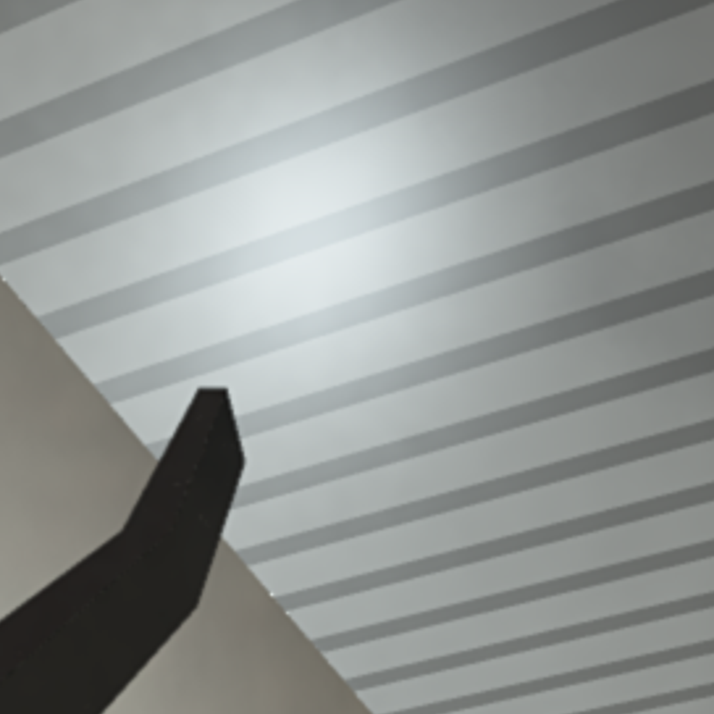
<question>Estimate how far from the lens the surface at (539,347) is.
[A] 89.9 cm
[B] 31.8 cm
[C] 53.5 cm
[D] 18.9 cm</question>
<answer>B</answer>
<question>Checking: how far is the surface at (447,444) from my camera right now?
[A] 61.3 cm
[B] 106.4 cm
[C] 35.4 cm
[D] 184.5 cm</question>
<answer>C</answer>
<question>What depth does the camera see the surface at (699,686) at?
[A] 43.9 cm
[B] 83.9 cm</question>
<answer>A</answer>
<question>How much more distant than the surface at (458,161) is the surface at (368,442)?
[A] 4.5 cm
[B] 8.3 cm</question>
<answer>B</answer>
